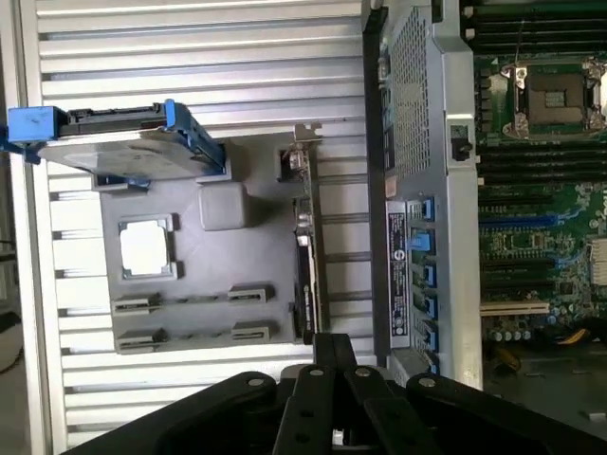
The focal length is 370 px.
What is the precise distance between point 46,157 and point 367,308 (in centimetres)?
30.0

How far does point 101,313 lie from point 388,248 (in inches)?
11.71

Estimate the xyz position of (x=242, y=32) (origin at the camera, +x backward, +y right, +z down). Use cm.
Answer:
(-37.6, -6.1, -20.2)

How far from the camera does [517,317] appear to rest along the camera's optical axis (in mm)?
358

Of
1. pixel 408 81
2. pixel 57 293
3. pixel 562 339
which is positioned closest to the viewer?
pixel 408 81

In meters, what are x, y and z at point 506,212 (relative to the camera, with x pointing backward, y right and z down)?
(-0.358, 0.197, -0.018)

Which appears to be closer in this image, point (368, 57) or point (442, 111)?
point (442, 111)

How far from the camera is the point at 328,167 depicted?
0.378 m

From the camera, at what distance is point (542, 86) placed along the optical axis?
35.2 cm

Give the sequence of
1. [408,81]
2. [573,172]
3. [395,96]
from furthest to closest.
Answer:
1. [573,172]
2. [395,96]
3. [408,81]

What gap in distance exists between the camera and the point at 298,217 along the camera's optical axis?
309 millimetres

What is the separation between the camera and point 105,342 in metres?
0.381

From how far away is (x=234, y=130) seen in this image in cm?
37.8

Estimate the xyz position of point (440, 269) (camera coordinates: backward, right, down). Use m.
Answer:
(-0.220, 0.081, 0.022)

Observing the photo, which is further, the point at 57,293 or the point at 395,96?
the point at 57,293

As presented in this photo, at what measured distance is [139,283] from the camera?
1.204 ft

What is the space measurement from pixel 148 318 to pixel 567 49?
482mm

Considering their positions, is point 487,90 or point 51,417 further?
point 51,417

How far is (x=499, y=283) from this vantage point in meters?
0.357

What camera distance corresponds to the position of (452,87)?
204mm

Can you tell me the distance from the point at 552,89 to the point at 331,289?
0.942 feet

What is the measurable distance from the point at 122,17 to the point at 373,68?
0.260m

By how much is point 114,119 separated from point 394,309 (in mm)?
284
